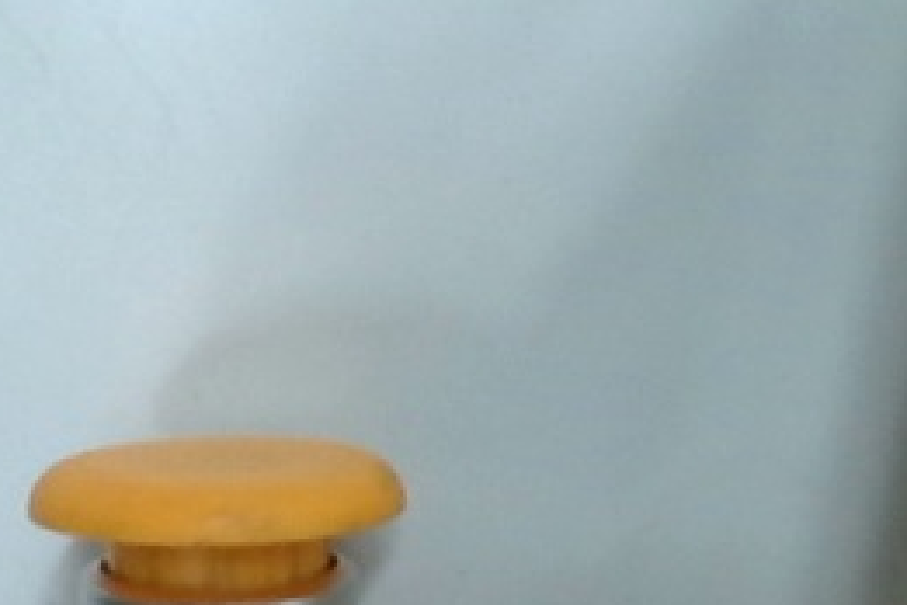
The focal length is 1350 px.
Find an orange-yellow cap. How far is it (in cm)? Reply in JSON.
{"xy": [189, 516], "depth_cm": 13.9}
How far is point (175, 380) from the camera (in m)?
0.20
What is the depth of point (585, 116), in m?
0.19
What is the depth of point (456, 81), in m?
0.19
